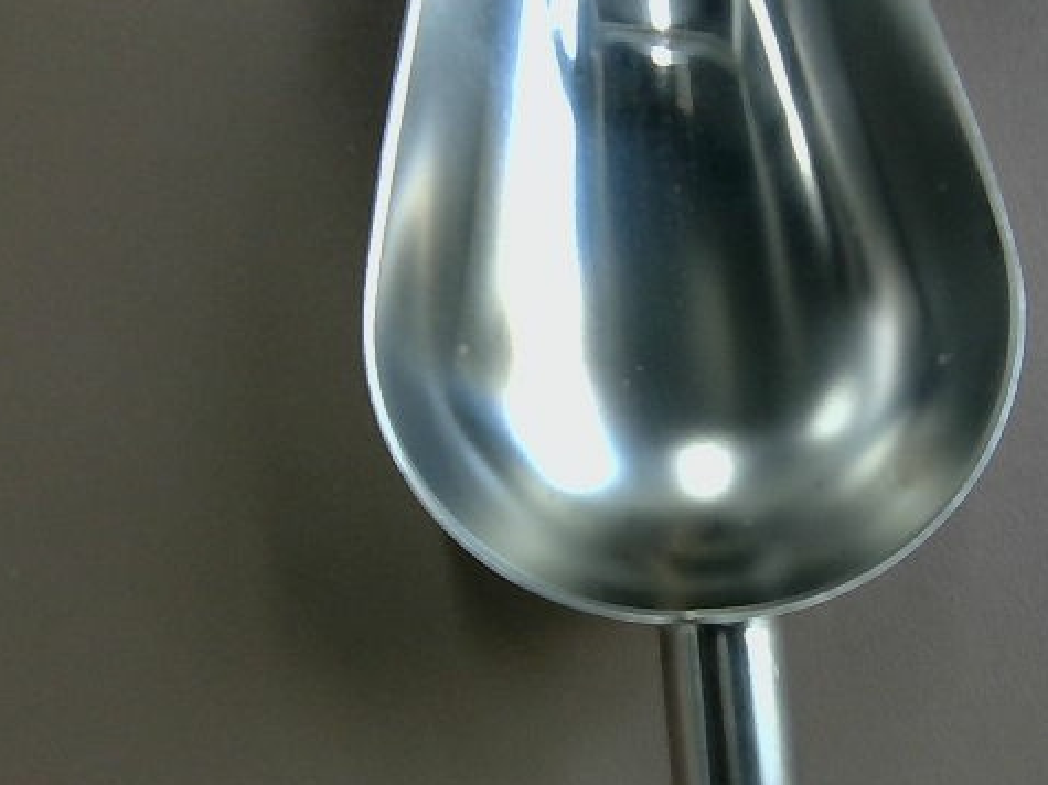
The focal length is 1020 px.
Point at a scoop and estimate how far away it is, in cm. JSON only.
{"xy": [698, 292], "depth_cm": 16.7}
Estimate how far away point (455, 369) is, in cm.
15.7
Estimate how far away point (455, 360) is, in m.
0.157
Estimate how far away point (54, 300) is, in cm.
19.4
